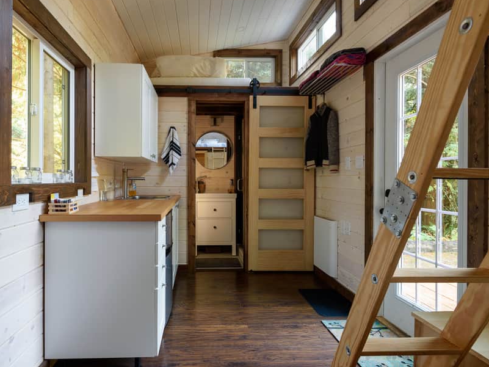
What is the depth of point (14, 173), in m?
1.458
